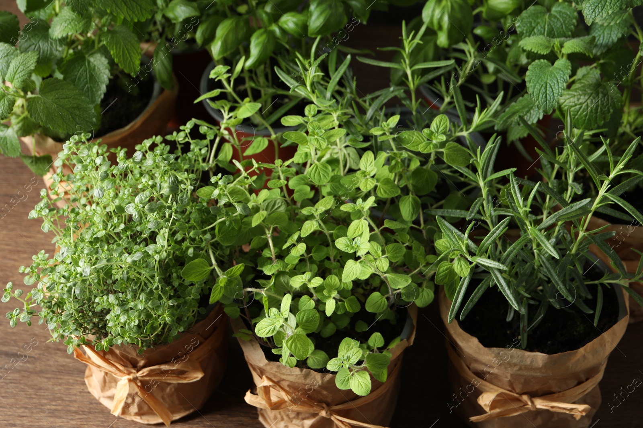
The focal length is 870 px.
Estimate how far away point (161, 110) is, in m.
0.72
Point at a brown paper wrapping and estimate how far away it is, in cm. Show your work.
Pixel: (114, 138)
Edges: (32, 153), (173, 110)
Apparent size = sqrt((173 - 32)^2 + (153 - 110)^2) = 147 px
Real size ≈ 11.9 cm
Distance = focal length * real size / apparent size = 870 * 11.9 / 147 = 70.4 cm
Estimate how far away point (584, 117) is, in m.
0.58
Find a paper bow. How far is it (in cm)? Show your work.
Pixel: (524, 401)
Edges: (459, 374), (591, 406)
Apparent size = sqrt((591 - 459)^2 + (406 - 374)^2) = 136 px
Real size ≈ 8.8 cm
Distance = focal length * real size / apparent size = 870 * 8.8 / 136 = 56.3 cm
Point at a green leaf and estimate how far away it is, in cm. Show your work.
Pixel: (62, 107)
Edges: (35, 96), (95, 122)
Apparent size = sqrt((95 - 35)^2 + (122 - 96)^2) = 65 px
Real size ≈ 4.8 cm
Distance = focal length * real size / apparent size = 870 * 4.8 / 65 = 64.2 cm
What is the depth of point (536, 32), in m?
0.61
